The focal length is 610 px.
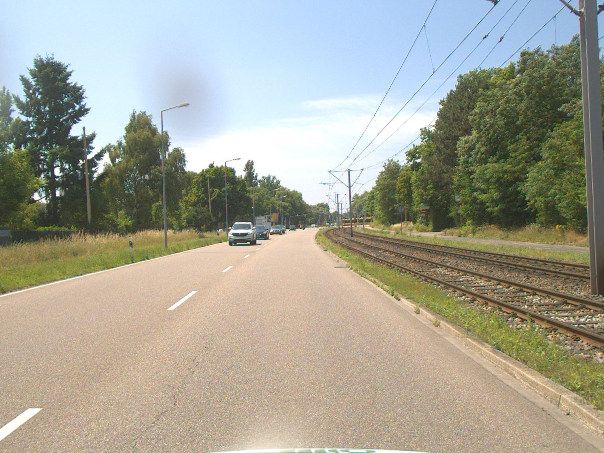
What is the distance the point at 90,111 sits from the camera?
58478 mm

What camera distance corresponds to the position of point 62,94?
57.1m

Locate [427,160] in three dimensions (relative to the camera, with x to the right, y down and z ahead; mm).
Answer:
(14133, -7128, 68837)

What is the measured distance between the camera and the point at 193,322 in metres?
9.47

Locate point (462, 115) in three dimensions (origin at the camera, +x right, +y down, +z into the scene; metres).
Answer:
(15.76, -10.39, 60.10)

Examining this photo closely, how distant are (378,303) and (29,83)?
5531 centimetres

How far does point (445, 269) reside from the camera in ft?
64.0

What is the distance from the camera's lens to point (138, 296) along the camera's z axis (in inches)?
509

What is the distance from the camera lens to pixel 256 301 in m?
12.0

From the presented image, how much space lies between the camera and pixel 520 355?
22.0ft

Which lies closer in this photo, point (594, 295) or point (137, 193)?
point (594, 295)

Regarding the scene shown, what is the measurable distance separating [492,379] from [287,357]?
2.21 metres

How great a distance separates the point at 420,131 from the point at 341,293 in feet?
207

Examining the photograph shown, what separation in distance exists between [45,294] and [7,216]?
2901 cm

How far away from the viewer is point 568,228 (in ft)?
121

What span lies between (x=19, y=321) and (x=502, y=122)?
43.0 metres

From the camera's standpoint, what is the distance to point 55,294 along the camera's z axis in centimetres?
1363

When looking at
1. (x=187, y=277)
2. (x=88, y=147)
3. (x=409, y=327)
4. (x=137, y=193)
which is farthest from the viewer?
(x=137, y=193)

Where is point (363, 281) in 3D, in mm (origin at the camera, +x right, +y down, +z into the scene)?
(1626, 1377, 16066)

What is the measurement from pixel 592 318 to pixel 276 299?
5732mm

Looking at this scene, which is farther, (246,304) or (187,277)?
(187,277)

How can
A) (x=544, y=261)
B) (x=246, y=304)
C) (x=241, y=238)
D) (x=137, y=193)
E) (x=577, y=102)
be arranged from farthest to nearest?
(x=137, y=193)
(x=241, y=238)
(x=577, y=102)
(x=544, y=261)
(x=246, y=304)
